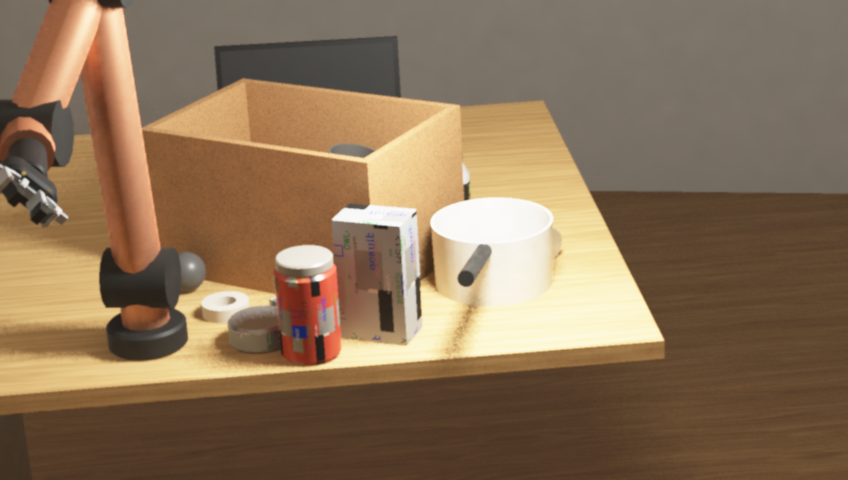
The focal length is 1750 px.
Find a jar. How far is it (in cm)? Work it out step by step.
Location: (307, 305)
Endpoints: (303, 246), (311, 364)
Apparent span = √((311 − 303)² + (364 − 246)²) = 118 px
Real span ≈ 15.2 cm
Distance = focal length × real span ÷ apparent span = 1750 × 15.2 ÷ 118 = 225.4 cm
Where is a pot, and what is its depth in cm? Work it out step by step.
Location: (499, 262)
Endpoints: (433, 252), (551, 252)
Apparent span = 551 − 433 = 118 px
Real span ≈ 16.3 cm
Distance = focal length × real span ÷ apparent span = 1750 × 16.3 ÷ 118 = 241.7 cm
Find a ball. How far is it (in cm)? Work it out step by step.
Location: (191, 271)
Endpoints: (191, 253), (193, 289)
Apparent span = √((193 − 191)² + (289 − 253)²) = 36 px
Real span ≈ 5.2 cm
Distance = focal length × real span ÷ apparent span = 1750 × 5.2 ÷ 36 = 252.8 cm
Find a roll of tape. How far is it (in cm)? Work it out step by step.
Location: (223, 306)
Endpoints: (202, 309), (248, 304)
Apparent span = √((248 − 202)² + (309 − 304)²) = 46 px
Real span ≈ 6.4 cm
Distance = focal length × real span ÷ apparent span = 1750 × 6.4 ÷ 46 = 243.5 cm
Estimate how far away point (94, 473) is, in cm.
355.6
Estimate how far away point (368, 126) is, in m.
2.596
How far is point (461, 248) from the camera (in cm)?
237.6
